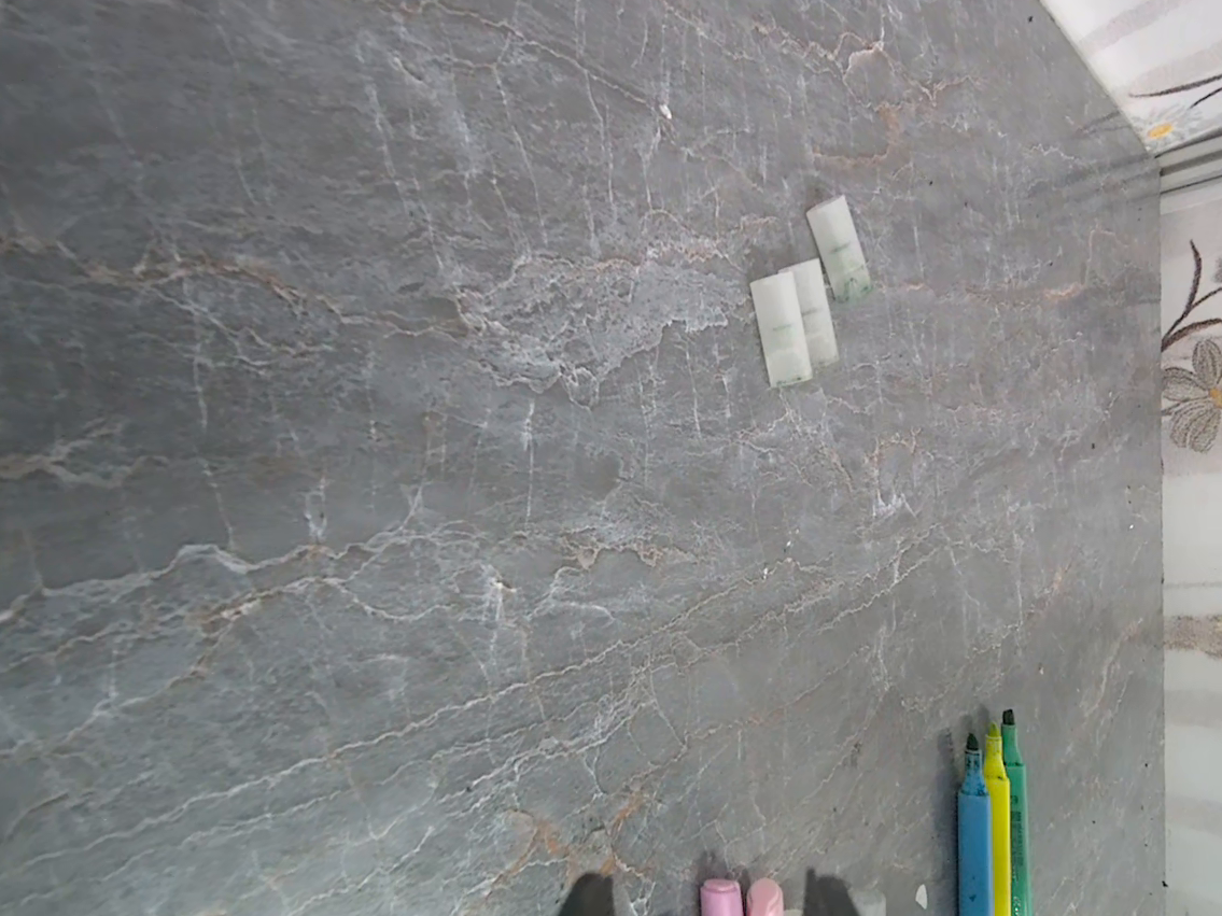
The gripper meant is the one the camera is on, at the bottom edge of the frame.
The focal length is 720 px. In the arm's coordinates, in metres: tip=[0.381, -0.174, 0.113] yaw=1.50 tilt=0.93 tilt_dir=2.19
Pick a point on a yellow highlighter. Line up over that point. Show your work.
Yellow highlighter: at (996, 769)
Where the gripper would land: (385, 758)
Gap right in the image: about 0.299 m
Gap up in the image: about -0.060 m
Image right, in the arm's axes = (cos(yaw), sin(yaw)) = (cos(1.50), sin(1.50)) = (0.071, 0.997)
Image up, in the arm's axes = (-sin(yaw), cos(yaw)) = (-0.997, 0.071)
Move = gap right * image right + gap up * image up = 0.299 * (0.071, 0.997) + (-0.060) * (-0.997, 0.071) = (0.081, 0.294) m
Goal = tip + move = (0.381, -0.174) + (0.081, 0.294) = (0.462, 0.120) m
Distance to move = sqrt(0.081^2 + 0.294^2) = 0.305 m
Already lined up (within 0.02 m)? 0.305 >= 0.02, so no
